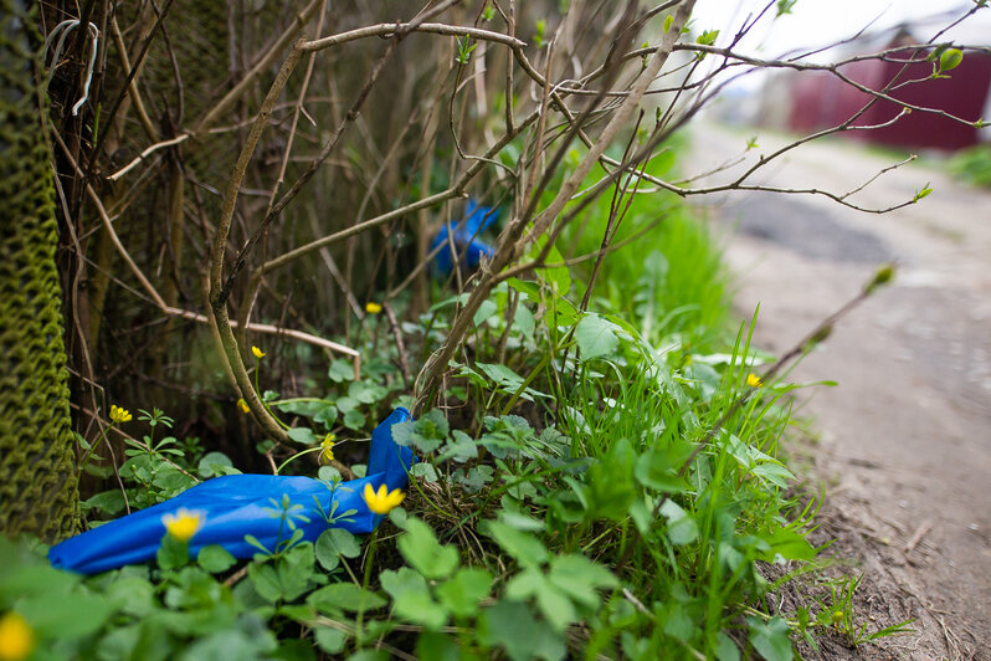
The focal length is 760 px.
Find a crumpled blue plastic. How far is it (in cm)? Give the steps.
Position in the image: (242, 510)
Endpoints: (49, 559), (411, 465)
Span in the image = sqrt((411 - 49)^2 + (559 - 465)^2) = 374 px
True span ≈ 24.0 cm
Distance from the camera = focal length * true span / span in the image = 760 * 24.0 / 374 = 48.8 cm
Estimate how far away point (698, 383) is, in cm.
69.0
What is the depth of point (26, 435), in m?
0.453
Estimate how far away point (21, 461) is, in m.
0.445
